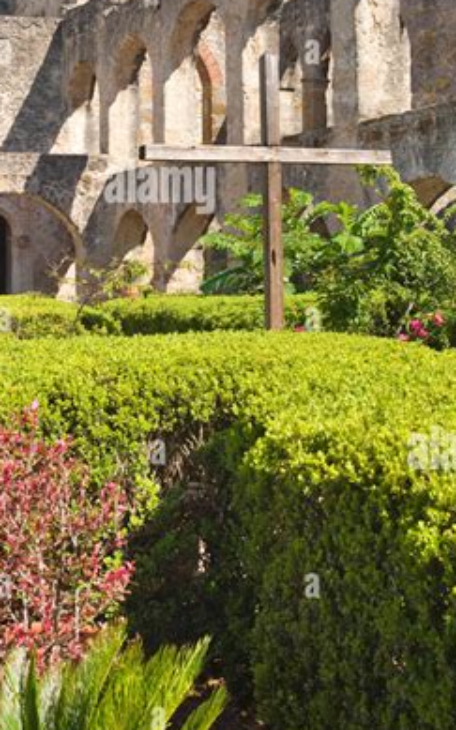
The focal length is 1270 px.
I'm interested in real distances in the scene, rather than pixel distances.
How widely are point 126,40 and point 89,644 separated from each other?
19608mm

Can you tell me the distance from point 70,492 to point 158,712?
4.62 ft

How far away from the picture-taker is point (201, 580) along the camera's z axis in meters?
5.00

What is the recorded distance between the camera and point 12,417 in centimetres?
484

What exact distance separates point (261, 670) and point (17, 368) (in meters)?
1.72

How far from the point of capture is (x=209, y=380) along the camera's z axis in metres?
5.06

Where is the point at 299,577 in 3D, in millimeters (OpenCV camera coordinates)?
(211, 632, 3920)

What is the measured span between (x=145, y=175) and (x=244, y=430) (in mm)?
17379

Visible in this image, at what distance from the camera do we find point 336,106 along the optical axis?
15143 millimetres

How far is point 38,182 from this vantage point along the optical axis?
22.8m

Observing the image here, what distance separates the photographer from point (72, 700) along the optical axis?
332 cm

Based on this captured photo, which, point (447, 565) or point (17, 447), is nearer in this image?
point (447, 565)

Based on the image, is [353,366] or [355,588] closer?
[355,588]

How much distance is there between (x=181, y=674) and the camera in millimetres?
3437

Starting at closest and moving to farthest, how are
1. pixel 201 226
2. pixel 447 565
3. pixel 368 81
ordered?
pixel 447 565 < pixel 368 81 < pixel 201 226

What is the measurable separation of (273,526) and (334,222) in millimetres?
11675

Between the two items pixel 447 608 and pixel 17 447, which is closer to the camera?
pixel 447 608

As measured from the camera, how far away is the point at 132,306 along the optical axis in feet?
33.6

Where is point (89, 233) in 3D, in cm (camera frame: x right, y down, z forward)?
(-252, -238, 2295)

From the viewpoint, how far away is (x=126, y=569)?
455cm

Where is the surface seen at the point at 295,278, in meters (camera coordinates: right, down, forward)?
(0.59, -0.76, 11.17)

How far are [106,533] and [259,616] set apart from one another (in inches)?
28.0

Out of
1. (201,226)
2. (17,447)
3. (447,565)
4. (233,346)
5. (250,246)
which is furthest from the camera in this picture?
(201,226)
